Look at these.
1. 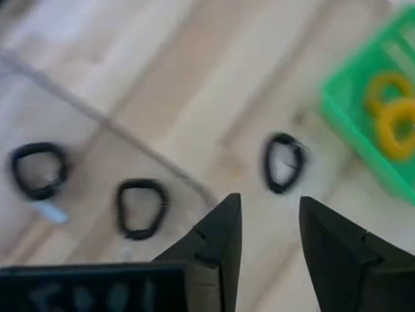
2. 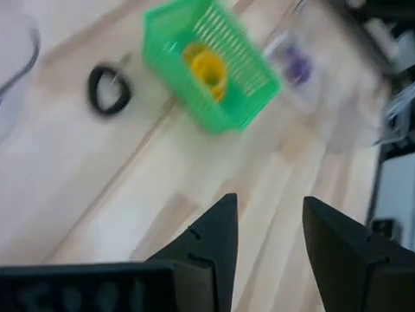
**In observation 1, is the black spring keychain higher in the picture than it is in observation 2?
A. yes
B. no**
B

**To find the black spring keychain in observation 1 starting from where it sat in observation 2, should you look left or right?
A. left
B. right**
B

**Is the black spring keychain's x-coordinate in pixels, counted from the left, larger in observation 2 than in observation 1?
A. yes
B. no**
B

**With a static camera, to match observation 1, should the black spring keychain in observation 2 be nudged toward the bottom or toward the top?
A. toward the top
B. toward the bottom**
B

